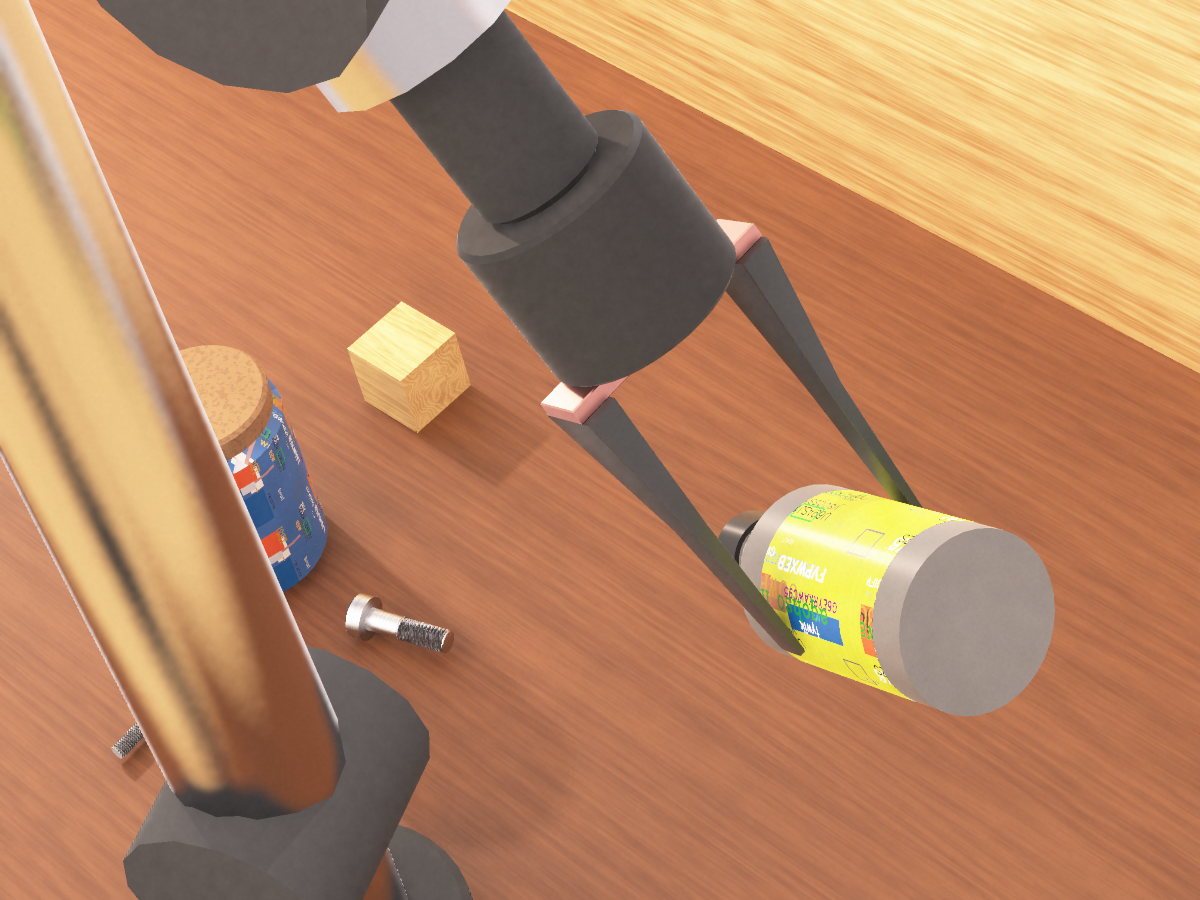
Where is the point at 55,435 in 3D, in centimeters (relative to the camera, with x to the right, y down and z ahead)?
(-19.1, -0.5, 108.5)

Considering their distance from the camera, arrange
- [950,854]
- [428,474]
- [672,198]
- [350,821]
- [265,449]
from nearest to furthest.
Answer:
[672,198] < [350,821] < [950,854] < [265,449] < [428,474]

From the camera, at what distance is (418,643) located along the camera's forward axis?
59.90 inches

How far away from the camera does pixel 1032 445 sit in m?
1.55

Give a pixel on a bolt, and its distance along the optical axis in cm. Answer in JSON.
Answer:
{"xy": [392, 625], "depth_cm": 152.4}

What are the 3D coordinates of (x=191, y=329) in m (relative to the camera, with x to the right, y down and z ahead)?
(-0.226, -0.067, 1.710)

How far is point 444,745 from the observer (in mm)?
1490

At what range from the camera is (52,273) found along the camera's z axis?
1.03 metres

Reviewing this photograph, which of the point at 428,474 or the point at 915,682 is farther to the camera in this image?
the point at 428,474

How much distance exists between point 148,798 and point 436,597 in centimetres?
17.5

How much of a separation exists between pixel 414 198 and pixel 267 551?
291 millimetres

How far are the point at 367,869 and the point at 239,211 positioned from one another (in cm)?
57.7

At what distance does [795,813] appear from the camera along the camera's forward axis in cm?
142.9

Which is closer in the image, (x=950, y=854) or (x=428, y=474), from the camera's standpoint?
(x=950, y=854)

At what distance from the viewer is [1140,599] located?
1476 mm

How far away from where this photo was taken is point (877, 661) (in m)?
0.98

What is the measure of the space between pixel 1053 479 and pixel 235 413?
405 millimetres

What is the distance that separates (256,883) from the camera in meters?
1.26
